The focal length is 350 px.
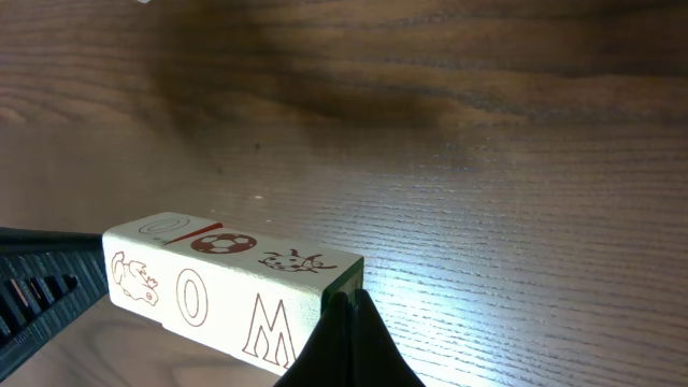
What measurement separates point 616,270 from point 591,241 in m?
0.02

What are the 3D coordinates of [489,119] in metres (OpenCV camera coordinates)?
(0.076, -0.037, 0.177)

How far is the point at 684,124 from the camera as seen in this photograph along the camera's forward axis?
0.15 m

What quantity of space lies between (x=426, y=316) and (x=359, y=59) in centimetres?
15.4

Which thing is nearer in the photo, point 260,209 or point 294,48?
point 294,48

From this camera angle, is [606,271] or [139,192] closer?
[606,271]

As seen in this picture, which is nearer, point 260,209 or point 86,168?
point 260,209

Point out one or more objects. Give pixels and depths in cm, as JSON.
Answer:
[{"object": "whitish sheen", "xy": [430, 314], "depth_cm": 20.2}]

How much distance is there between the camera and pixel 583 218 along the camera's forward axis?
0.544 ft

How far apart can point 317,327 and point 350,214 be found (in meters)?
0.14

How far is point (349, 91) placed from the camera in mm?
206

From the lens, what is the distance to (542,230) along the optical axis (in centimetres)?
17.3

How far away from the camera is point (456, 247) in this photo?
0.629ft

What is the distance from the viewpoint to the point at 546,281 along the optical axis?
0.17m

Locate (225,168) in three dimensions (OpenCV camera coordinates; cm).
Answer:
(-8.3, -1.7, 25.1)

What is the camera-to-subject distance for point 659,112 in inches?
5.90

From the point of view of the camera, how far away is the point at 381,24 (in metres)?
0.19

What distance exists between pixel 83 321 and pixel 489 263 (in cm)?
38.9
